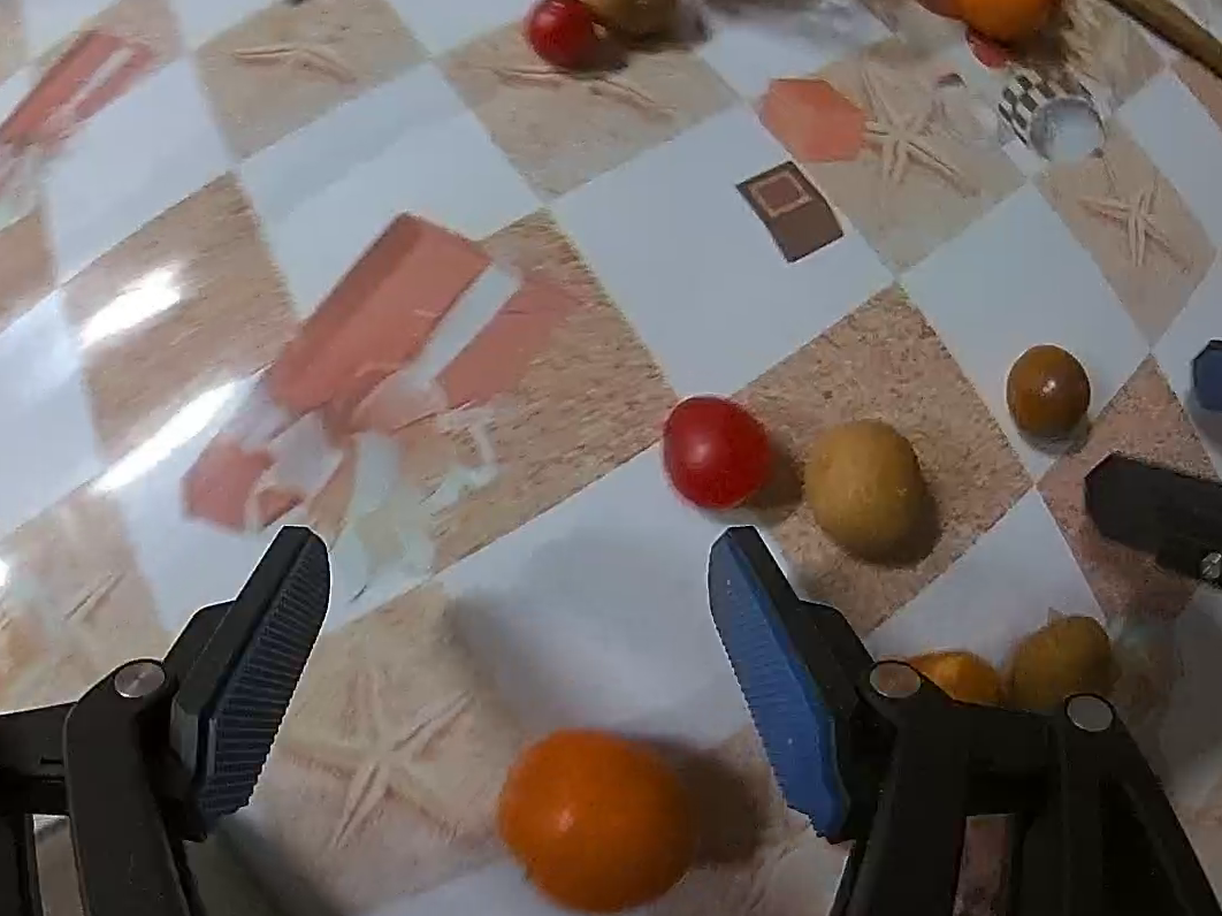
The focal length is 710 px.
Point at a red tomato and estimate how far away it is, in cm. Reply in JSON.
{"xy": [717, 450], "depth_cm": 13.4}
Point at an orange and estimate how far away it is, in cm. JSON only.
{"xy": [594, 821], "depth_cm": 9.7}
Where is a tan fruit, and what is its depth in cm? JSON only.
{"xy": [868, 488], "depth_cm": 12.5}
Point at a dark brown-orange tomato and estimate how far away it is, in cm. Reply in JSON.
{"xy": [1046, 389], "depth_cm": 13.0}
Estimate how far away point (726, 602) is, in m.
0.110
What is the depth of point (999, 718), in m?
0.066
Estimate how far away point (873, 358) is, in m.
0.155
